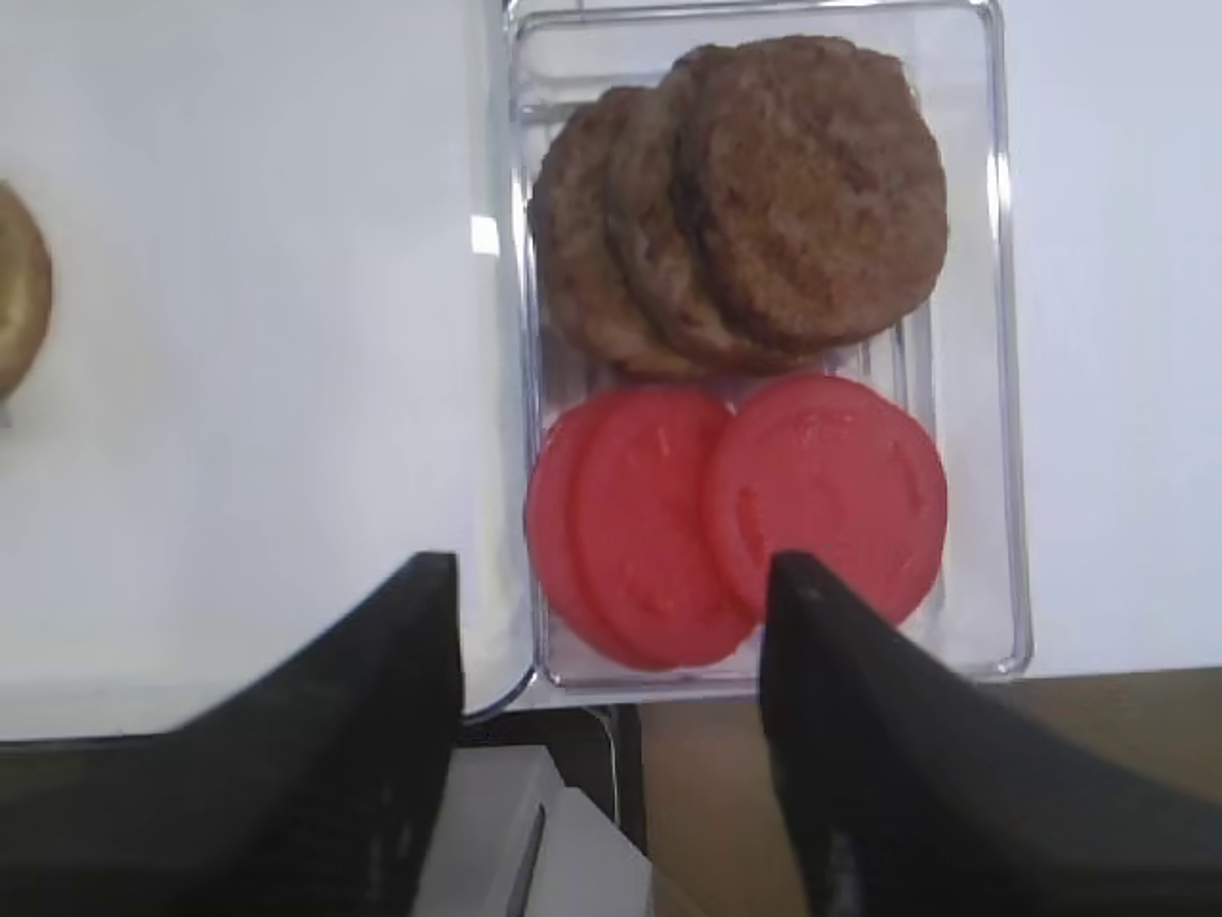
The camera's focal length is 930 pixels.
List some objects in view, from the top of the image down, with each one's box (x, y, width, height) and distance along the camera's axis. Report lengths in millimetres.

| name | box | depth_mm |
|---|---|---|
| clear plastic tray | [508, 0, 525, 699] | 300 |
| brown burger patty | [678, 36, 269, 316] | 256 |
| brown burger patty | [605, 46, 191, 327] | 245 |
| brown burger patty | [529, 88, 176, 290] | 249 |
| brown burger patty | [0, 183, 52, 218] | 289 |
| red round disc | [705, 373, 242, 252] | 279 |
| red round disc | [573, 390, 181, 277] | 252 |
| red round disc | [525, 392, 139, 279] | 241 |

